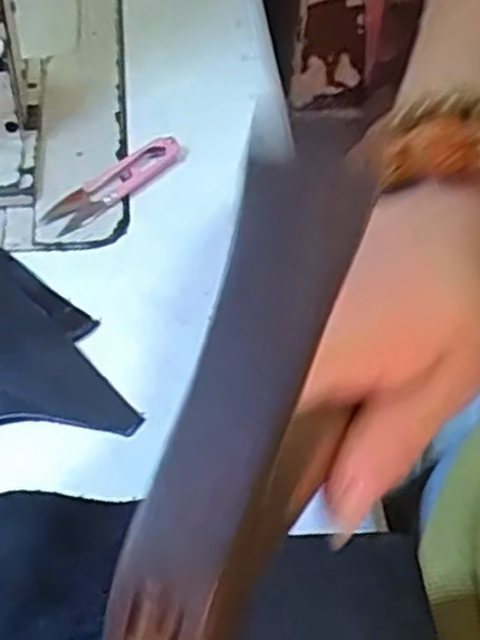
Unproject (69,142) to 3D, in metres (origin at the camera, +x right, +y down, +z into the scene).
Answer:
(-0.107, -0.110, 0.513)

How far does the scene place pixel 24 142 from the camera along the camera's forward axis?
19.51 inches

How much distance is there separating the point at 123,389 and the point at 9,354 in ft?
0.19

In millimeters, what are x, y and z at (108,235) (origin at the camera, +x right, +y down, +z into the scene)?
(-75, -47, 459)

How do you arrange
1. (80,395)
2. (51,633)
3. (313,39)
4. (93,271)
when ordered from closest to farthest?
(51,633) → (80,395) → (93,271) → (313,39)

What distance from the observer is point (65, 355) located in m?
0.39

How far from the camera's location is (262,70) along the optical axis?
593mm

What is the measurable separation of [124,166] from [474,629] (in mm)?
320

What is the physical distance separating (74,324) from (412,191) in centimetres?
21.6

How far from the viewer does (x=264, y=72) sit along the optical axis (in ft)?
1.95

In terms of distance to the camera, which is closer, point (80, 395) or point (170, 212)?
point (80, 395)

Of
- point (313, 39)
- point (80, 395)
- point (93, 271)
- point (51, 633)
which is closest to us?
point (51, 633)

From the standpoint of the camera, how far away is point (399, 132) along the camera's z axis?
26.4 cm

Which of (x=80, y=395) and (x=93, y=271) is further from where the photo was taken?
(x=93, y=271)

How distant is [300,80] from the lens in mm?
1708

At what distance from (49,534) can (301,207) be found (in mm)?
194

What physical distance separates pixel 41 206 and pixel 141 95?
129 millimetres

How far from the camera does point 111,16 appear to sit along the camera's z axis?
2.075 feet

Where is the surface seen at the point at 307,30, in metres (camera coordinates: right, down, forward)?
(0.125, -0.543, 1.595)

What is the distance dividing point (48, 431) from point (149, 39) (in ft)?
1.15

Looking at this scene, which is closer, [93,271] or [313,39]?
[93,271]

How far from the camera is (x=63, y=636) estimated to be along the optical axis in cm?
26.0

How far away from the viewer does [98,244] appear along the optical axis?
0.45 m
